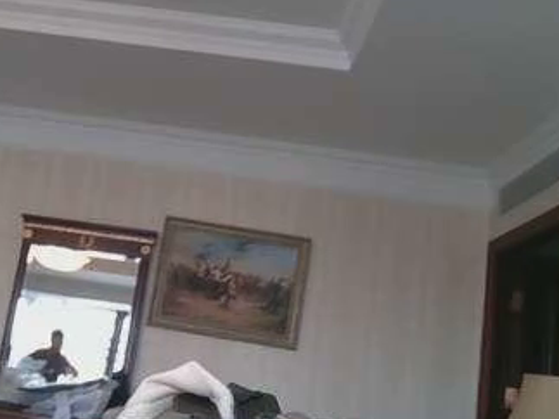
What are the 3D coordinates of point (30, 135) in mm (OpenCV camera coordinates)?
(-1436, -427, 3785)

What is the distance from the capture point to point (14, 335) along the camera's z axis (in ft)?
11.26

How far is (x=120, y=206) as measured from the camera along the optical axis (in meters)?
3.73

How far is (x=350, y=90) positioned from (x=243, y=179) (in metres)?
0.93

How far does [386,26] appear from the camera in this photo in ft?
8.64

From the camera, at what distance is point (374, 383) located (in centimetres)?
363.0

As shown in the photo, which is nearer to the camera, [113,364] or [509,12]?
[509,12]

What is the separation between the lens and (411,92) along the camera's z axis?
3.14 m

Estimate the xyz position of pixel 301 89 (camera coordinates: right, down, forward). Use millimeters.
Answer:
(93, -552, 3214)

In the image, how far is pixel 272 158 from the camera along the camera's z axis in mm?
3898

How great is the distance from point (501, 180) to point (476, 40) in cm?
132.8

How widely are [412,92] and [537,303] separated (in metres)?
1.34

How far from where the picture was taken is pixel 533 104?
315.4 centimetres

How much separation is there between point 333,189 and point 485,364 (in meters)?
1.22

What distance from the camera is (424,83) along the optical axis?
10.037ft

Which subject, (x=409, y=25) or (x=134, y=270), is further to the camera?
(x=134, y=270)

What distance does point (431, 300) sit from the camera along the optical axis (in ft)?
12.41

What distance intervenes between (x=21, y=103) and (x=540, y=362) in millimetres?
3073

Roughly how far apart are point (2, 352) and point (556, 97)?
2.91m

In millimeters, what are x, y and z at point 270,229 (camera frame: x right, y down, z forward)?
(-57, 114, 3790)
